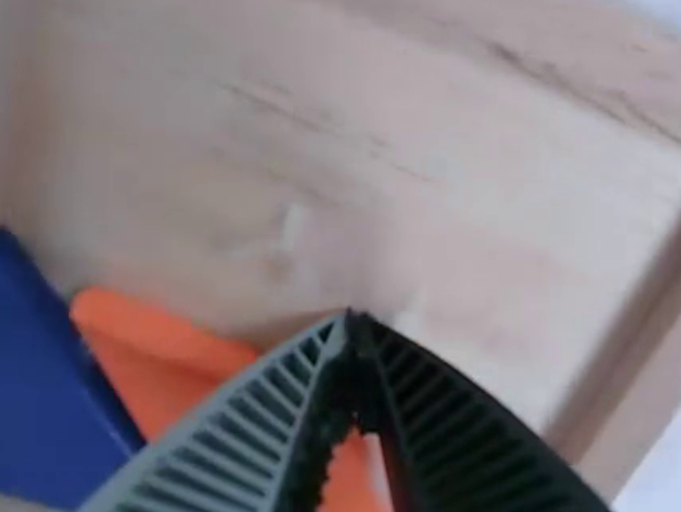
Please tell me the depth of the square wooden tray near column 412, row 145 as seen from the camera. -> 0.105 meters
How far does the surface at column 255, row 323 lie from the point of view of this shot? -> 0.122 meters
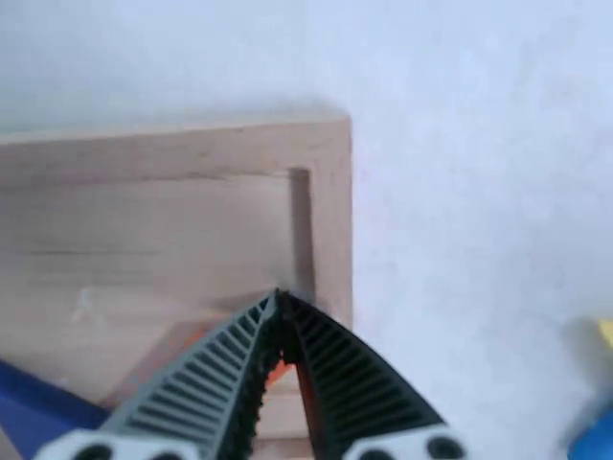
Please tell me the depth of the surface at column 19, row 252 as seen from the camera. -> 0.109 meters
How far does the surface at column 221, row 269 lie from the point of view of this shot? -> 0.112 meters
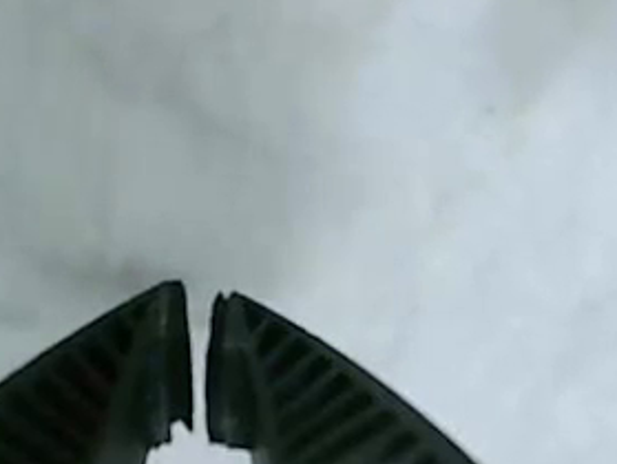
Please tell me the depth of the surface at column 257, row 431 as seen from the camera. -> 0.105 meters
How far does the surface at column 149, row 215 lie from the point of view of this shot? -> 0.121 meters
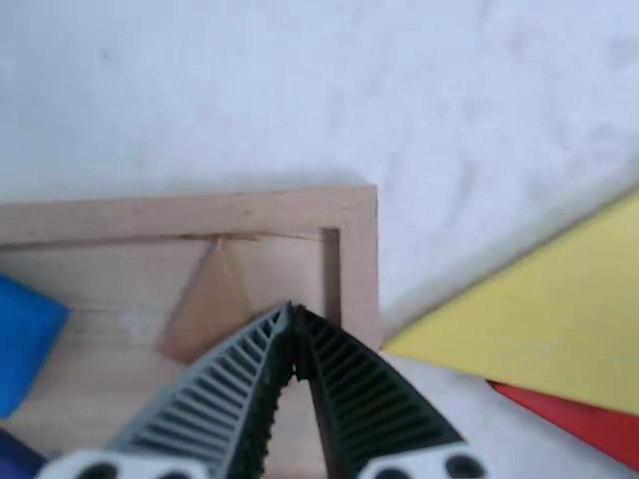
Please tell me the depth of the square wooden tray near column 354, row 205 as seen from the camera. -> 0.107 meters
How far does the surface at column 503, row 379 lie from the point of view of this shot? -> 0.112 meters
